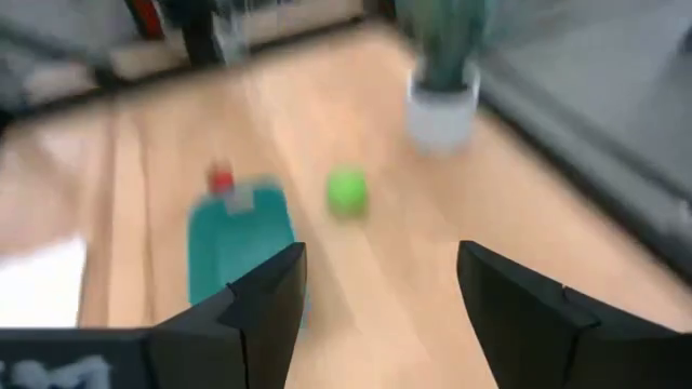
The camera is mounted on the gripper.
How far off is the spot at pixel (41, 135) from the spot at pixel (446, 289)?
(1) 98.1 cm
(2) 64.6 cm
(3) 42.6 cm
(2)
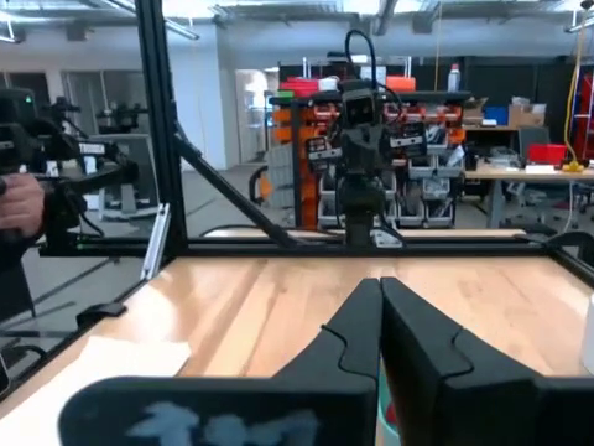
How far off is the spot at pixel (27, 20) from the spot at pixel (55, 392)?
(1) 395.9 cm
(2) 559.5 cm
(2)
